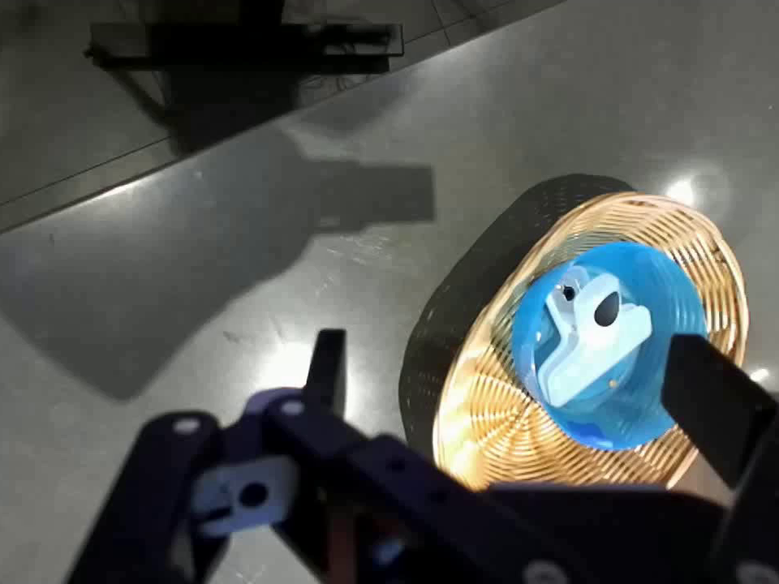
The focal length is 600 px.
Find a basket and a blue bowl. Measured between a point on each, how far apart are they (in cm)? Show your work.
Basket: pixel (501, 443), depth ~ 36.7 cm
Blue bowl: pixel (616, 418), depth ~ 37.2 cm
Gap across the image ~ 7.4 cm
Depth gap = 37.2 - 36.7 = 0.5 cm
Distance = sqrt(gap across the image**2 + depth gap**2) = sqrt(7.4**2 + 0.5**2) = 7.4 cm
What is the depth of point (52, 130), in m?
0.964
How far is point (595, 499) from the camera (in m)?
0.094
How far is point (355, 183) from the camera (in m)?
0.350
